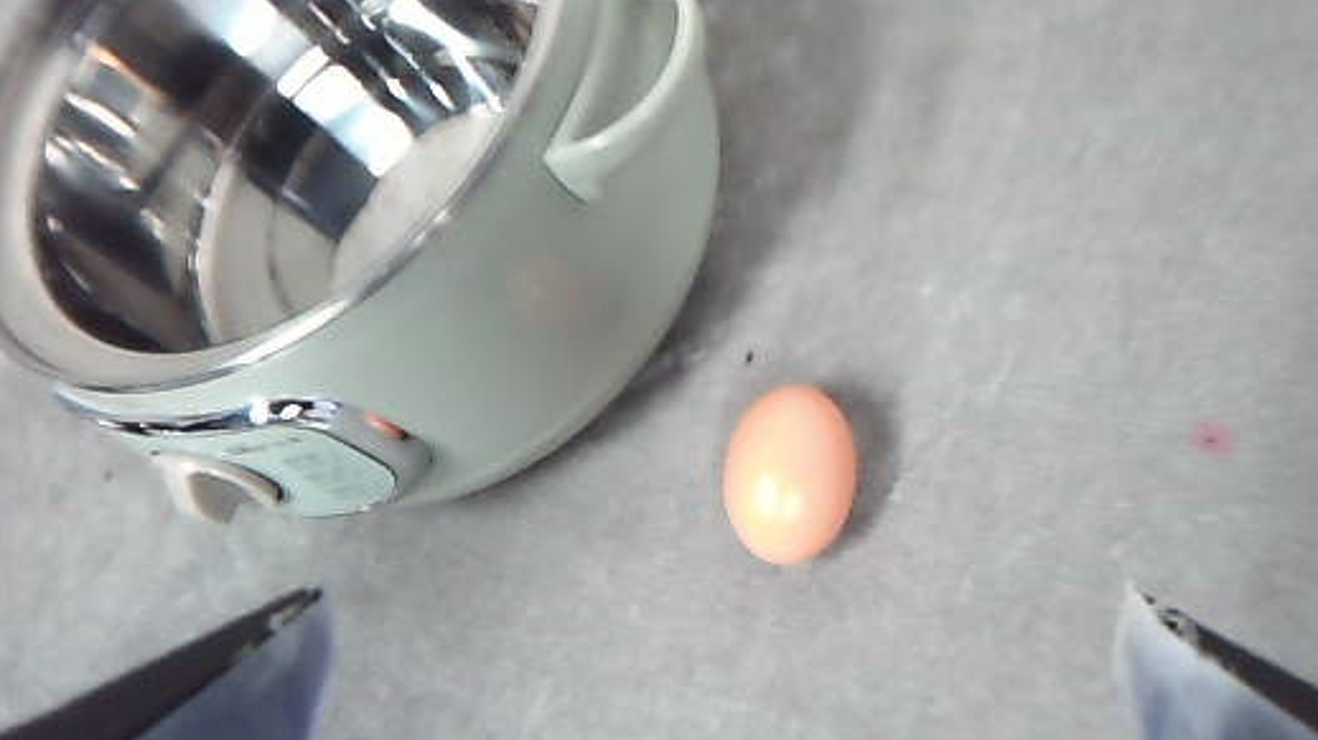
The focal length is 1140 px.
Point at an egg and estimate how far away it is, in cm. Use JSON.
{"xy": [795, 474], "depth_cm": 35.7}
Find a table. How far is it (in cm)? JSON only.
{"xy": [1138, 174], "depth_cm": 39.4}
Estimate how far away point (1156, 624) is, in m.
0.124
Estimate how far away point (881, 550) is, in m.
0.376
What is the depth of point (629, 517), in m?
0.412
